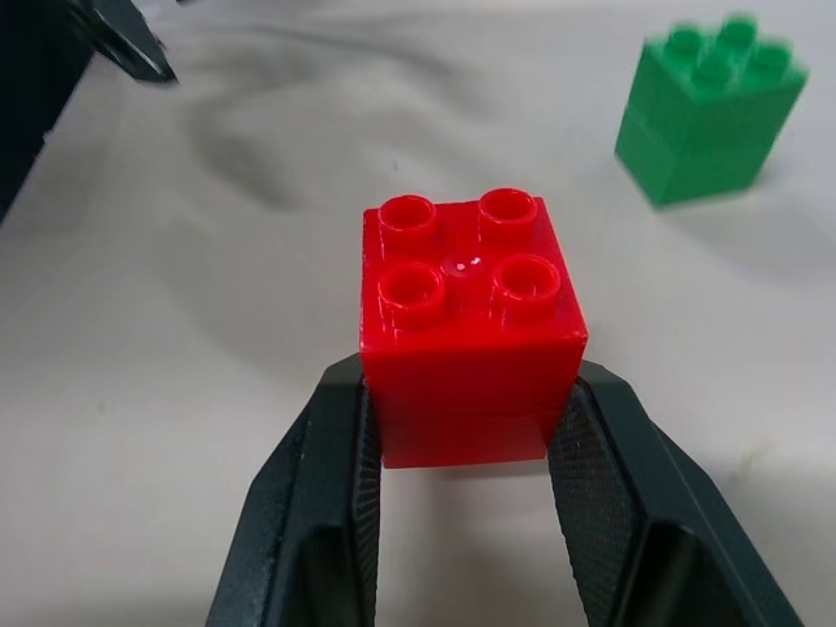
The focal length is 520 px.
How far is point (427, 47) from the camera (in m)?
0.22
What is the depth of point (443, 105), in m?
0.19
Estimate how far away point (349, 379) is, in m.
0.08
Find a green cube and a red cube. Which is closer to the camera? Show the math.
Green cube: at (712, 94), depth ~ 12.7 cm
Red cube: at (474, 329), depth ~ 7.1 cm
Compare the depths: 7.1 < 12.7
Closer: red cube
